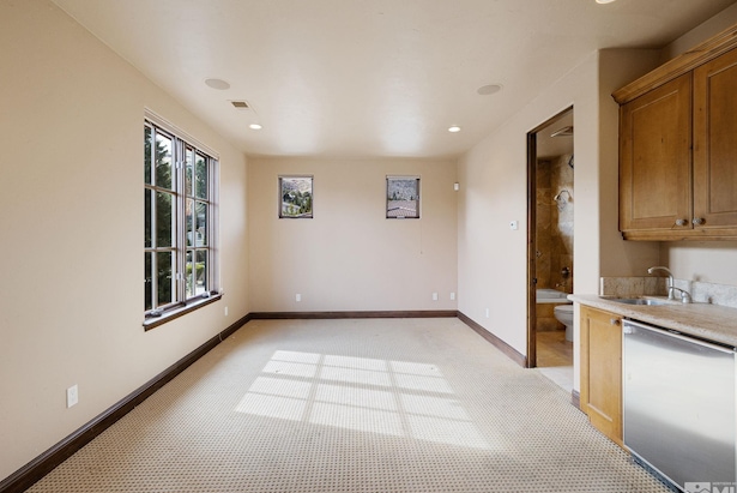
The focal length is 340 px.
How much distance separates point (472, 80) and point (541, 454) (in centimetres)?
277

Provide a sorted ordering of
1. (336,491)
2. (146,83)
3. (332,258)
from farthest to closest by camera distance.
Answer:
1. (332,258)
2. (146,83)
3. (336,491)

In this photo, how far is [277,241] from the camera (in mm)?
5580

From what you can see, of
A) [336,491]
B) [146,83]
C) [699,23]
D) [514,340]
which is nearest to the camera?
[336,491]

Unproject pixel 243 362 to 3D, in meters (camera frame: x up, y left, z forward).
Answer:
(-1.24, 1.33, 3.62)

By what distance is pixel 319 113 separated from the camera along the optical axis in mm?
3580

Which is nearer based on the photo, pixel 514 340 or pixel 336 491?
pixel 336 491

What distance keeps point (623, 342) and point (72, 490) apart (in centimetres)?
310

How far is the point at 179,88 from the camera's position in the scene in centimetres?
301

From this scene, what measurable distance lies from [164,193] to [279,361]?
2.06m

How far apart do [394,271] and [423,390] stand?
2866mm

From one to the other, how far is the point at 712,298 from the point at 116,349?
3.97m

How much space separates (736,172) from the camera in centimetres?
167

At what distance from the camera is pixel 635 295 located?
93.7 inches

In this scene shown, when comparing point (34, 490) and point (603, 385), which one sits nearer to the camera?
point (34, 490)

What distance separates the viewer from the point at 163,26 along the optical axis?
84.6 inches

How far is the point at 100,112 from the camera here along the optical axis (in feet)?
7.63

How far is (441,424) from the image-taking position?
93.2 inches

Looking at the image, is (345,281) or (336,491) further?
(345,281)

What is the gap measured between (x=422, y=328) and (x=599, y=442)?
296 cm

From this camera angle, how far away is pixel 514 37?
87.9 inches

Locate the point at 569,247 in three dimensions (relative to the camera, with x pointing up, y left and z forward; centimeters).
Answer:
(-2, -318, 528)

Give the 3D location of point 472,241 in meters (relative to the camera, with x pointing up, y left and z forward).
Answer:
(0.07, -1.53, 4.94)
